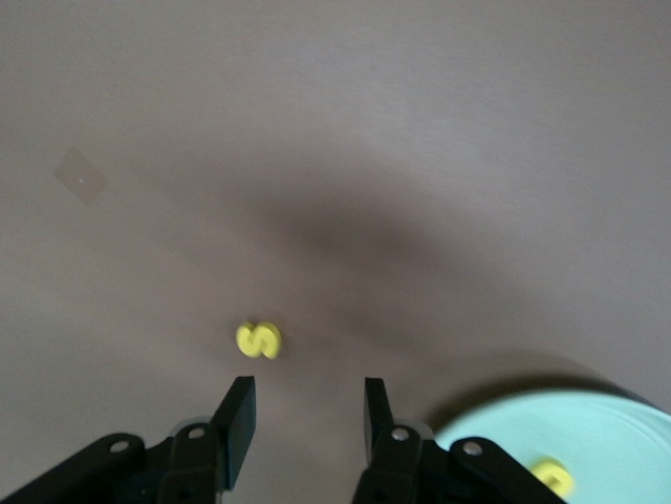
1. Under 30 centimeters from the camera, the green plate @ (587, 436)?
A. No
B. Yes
B.
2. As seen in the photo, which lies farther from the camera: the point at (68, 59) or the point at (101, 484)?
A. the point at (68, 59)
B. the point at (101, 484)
A.
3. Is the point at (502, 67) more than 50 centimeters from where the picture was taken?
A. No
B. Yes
A.
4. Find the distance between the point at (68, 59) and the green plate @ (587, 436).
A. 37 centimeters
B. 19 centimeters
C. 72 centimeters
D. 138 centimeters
A.
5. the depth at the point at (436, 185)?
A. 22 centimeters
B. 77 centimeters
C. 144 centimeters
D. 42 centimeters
A.
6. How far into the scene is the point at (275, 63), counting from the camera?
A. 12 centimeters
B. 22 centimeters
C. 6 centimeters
B.
